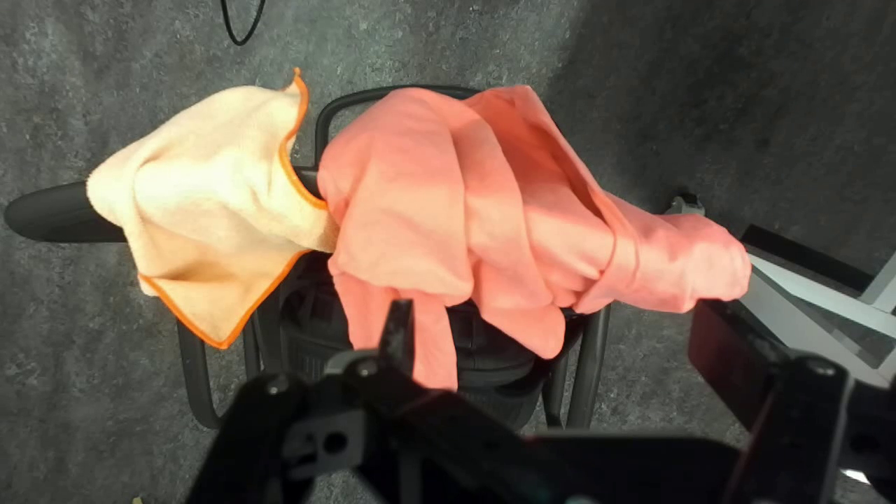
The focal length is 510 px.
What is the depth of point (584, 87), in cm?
117.5
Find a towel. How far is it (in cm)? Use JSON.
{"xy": [477, 215], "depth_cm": 30.3}
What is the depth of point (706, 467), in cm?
8.7
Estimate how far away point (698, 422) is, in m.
1.472
